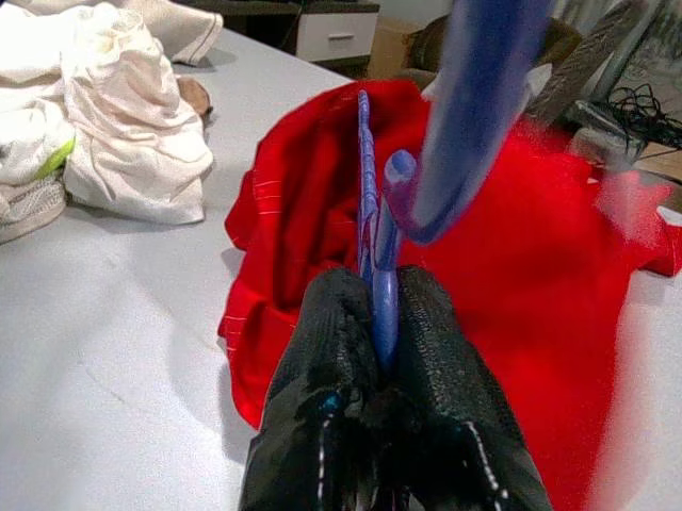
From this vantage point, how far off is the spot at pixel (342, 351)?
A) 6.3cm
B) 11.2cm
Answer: A
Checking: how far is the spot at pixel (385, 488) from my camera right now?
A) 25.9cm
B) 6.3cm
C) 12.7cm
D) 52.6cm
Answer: B
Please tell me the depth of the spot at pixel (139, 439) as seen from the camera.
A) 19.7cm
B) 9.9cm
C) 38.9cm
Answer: A
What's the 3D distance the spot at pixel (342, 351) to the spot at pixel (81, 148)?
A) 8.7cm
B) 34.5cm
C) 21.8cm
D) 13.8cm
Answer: B
